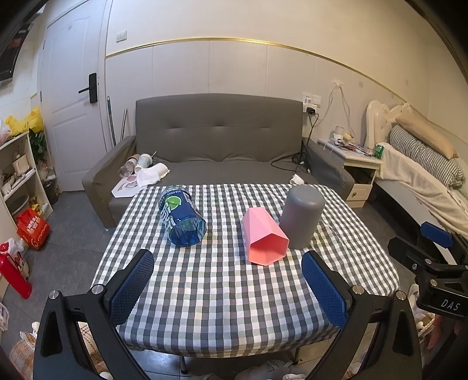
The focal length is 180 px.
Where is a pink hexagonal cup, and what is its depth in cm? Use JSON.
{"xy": [265, 232], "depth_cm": 25.5}
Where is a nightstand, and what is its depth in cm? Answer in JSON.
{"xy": [358, 195], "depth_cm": 122.2}
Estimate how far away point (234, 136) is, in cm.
112.9
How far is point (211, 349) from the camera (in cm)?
16.5
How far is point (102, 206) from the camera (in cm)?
77.4
